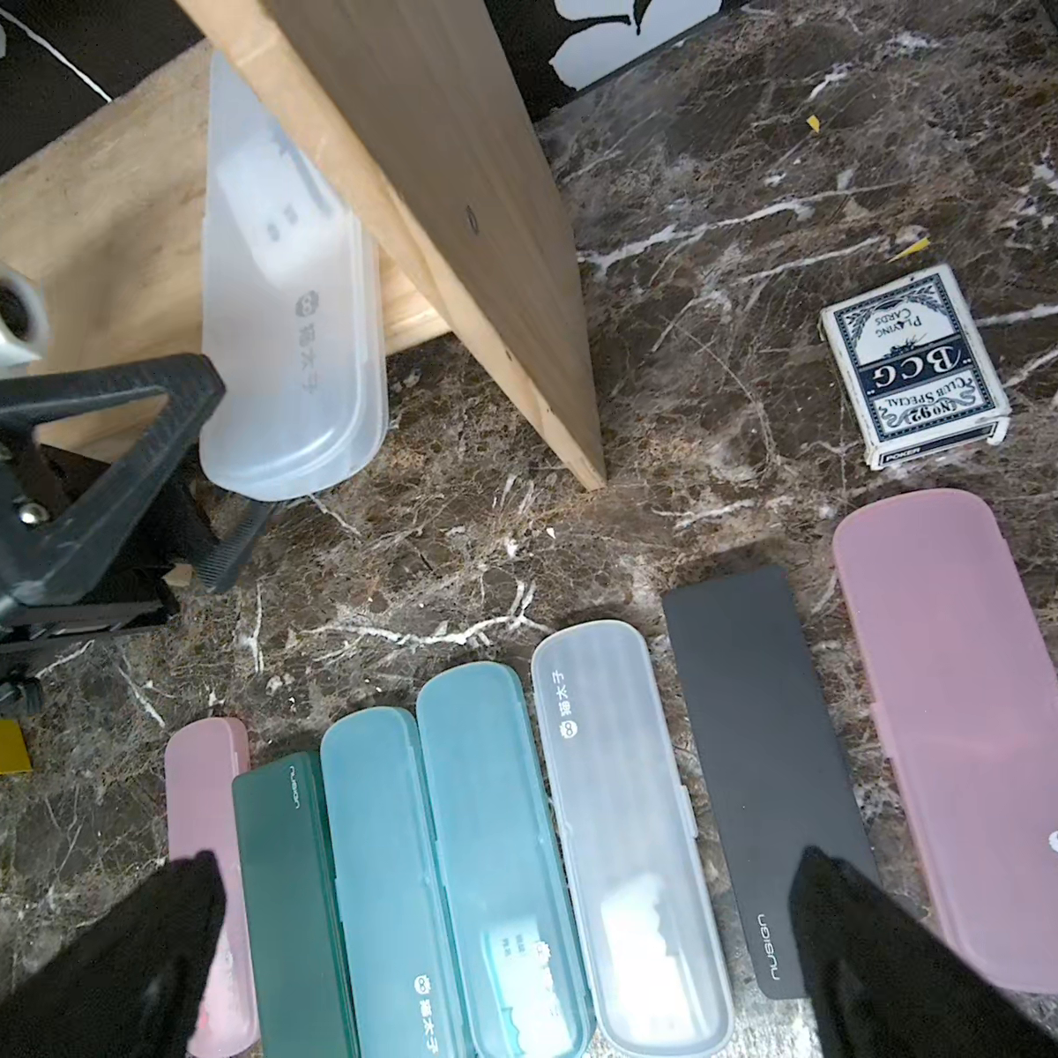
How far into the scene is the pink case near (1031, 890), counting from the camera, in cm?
27.0cm
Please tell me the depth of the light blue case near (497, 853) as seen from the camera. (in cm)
37.3cm
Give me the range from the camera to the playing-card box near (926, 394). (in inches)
12.8in
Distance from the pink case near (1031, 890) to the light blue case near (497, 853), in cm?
26.7cm
